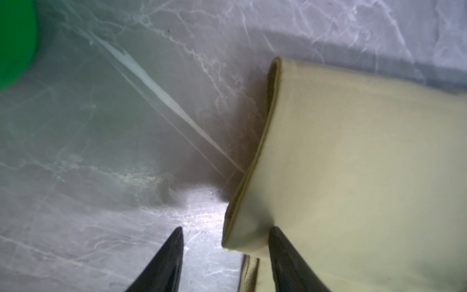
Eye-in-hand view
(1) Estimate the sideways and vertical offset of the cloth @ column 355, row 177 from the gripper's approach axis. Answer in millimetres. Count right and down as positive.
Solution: [82, -24]
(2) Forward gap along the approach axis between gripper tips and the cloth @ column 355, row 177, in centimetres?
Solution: 2.1
